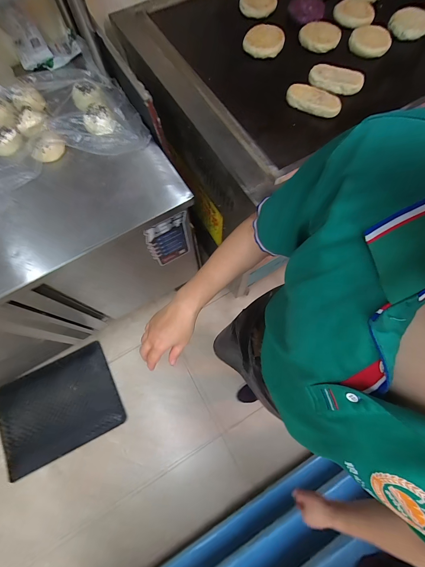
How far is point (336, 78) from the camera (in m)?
0.692
